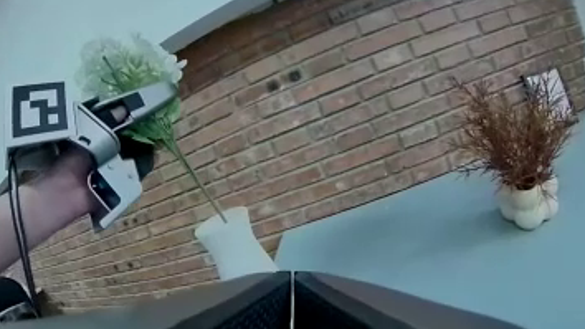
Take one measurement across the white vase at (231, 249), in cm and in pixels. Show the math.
Actual span ≈ 6.9 cm
Edges: (209, 261), (255, 237)
Apparent span = √((255 − 209)² + (261 − 237)²) = 52 px
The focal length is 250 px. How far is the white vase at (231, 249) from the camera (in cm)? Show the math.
Depth = focal length × actual span ÷ apparent span = 250 × 6.9 ÷ 52 = 33.2 cm
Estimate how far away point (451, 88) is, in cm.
66.4
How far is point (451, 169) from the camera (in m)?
0.701
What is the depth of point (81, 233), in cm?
92.5
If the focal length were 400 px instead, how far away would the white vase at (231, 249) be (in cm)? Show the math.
Depth = focal length × actual span ÷ apparent span = 400 × 6.9 ÷ 52 = 53.1 cm
